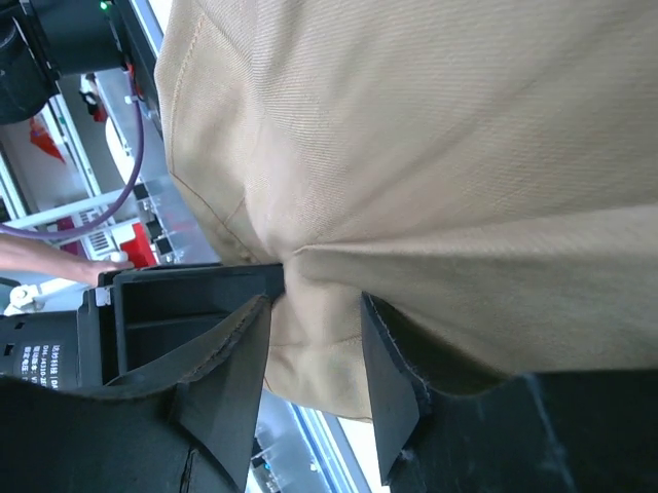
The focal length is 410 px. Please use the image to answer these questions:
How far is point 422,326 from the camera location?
0.434 feet

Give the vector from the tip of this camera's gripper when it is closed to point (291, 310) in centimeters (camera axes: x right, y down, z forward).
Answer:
(-1.4, 1.0, 4.4)

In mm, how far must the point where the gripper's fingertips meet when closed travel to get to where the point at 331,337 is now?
32

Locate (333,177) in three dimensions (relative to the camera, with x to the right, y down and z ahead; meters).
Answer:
(0.001, -0.024, 0.139)

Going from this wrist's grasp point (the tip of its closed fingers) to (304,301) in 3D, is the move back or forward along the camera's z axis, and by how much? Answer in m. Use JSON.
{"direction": "forward", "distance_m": 0.032}

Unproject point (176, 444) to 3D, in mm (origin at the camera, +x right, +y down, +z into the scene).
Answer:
(-23, 30, 61)

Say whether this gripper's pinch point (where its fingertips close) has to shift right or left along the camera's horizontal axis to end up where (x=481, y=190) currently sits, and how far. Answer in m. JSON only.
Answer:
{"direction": "right", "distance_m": 0.041}

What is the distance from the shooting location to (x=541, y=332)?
0.10 metres

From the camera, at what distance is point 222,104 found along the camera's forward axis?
0.19 m

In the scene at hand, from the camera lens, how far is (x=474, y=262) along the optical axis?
0.10 meters

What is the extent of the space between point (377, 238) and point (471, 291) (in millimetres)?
37

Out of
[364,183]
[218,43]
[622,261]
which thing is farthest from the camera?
[218,43]

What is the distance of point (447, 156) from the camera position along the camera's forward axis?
0.10 metres

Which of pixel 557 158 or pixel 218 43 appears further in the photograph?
pixel 218 43

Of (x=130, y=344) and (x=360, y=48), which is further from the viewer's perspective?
(x=130, y=344)

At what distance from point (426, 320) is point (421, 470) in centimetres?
7.0

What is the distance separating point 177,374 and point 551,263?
0.08 metres

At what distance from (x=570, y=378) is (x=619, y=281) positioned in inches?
2.20

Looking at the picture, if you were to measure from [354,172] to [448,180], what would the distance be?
0.119 ft

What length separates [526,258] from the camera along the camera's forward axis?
9.1 centimetres

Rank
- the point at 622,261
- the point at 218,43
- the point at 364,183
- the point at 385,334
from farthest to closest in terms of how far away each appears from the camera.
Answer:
1. the point at 218,43
2. the point at 364,183
3. the point at 385,334
4. the point at 622,261

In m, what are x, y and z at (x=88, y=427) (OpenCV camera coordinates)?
(-0.026, 0.019, 0.043)

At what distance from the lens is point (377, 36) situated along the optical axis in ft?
0.34

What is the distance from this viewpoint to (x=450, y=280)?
4.48 inches

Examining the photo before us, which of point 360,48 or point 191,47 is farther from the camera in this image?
point 191,47

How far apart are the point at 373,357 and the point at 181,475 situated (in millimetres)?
55

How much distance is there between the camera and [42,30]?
31.5 centimetres
